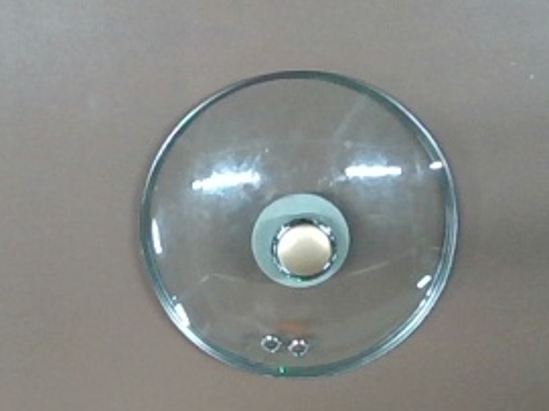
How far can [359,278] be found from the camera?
2.026ft

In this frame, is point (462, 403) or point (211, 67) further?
point (462, 403)

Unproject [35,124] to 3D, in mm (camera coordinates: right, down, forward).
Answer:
(-183, -62, 586)

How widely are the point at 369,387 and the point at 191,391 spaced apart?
143 millimetres

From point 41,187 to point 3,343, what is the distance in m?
0.133

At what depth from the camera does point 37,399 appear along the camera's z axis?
2.054 ft

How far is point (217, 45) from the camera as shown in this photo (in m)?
0.585

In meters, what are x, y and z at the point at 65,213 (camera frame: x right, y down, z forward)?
(-0.163, 0.006, 0.600)

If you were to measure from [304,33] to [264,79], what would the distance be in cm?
4.5

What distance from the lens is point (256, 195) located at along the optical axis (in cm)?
60.1

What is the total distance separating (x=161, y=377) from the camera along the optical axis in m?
0.629

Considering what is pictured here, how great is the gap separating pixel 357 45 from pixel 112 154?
0.201 m

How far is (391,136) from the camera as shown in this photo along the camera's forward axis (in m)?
0.602

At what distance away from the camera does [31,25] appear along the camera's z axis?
1.879 feet

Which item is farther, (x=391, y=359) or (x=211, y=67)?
(x=391, y=359)

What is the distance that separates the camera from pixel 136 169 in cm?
59.7

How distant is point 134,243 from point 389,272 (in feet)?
0.651

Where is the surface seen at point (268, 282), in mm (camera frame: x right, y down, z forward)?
(-6, 60, 615)

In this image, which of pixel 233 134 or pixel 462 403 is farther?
pixel 462 403

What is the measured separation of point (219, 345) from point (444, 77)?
267 mm

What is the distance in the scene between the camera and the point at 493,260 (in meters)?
0.627
